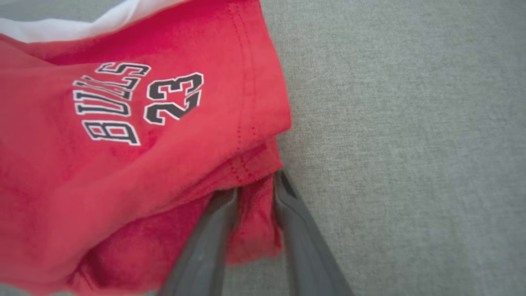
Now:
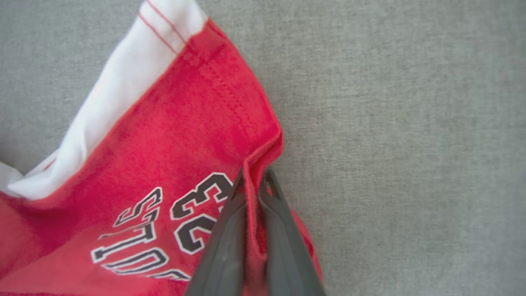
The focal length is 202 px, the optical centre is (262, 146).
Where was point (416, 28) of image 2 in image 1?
[386, 205]
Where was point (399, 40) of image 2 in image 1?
[370, 217]
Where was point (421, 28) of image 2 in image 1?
[391, 204]
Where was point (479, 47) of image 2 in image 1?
[452, 224]
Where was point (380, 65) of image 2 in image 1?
[353, 244]
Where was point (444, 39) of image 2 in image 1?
[415, 217]
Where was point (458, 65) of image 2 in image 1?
[433, 245]
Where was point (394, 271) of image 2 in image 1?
out of view
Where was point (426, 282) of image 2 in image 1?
out of view
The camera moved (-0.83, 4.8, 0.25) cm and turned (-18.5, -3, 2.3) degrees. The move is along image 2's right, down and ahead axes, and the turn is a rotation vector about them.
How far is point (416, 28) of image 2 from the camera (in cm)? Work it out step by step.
Match in image 1: (386, 205)
Lens distortion: too large to triangulate
Depth by eye ≈ 8.8 cm
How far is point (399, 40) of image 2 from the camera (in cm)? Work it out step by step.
Match in image 1: (370, 217)
Lens distortion: small
Corrected for the turn = (370, 217) rotated by (18.5, 3, -2.3) degrees = (379, 146)
Disparity in y = 146 - 40 = 106 px
Pixels from centre = 146 - 146 = 0 px
Depth = (focal length · move down - pixels from centre · move ahead) / disparity = (202 · 4.8 - 0 · 0.25) / 106 = (969.6 - 0) / 106 = 969.6 / 106 = 9.1 cm
